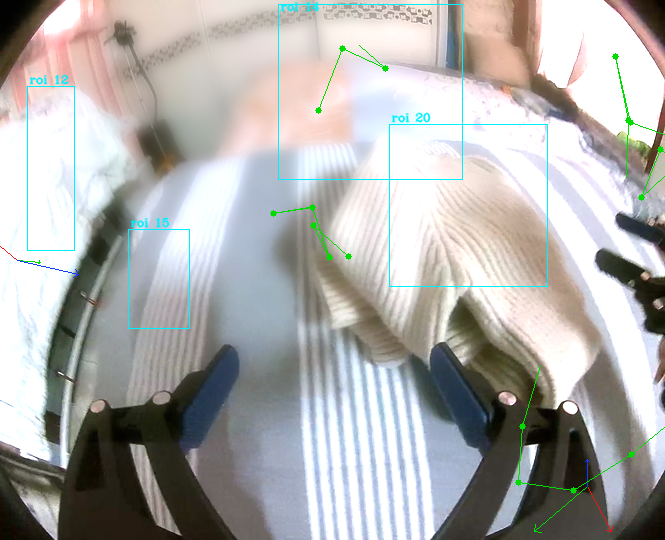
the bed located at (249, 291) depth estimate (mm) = 231
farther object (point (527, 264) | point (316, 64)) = point (316, 64)
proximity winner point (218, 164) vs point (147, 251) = point (147, 251)
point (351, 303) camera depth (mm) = 181
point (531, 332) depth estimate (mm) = 109
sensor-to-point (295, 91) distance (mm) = 975
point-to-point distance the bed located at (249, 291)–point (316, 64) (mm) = 1720
